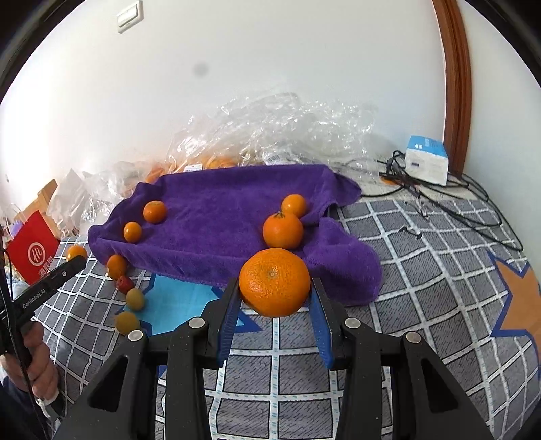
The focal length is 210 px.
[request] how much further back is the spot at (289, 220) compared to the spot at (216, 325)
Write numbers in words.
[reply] Fourteen centimetres
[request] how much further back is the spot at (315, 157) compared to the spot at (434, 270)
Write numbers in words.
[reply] Twenty centimetres
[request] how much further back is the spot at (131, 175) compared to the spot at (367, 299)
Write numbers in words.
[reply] Twenty-three centimetres
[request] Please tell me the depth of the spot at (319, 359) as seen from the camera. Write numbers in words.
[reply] Thirteen centimetres
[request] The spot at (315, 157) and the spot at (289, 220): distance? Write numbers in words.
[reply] Twenty centimetres
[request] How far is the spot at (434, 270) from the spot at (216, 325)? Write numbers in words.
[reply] Twenty centimetres
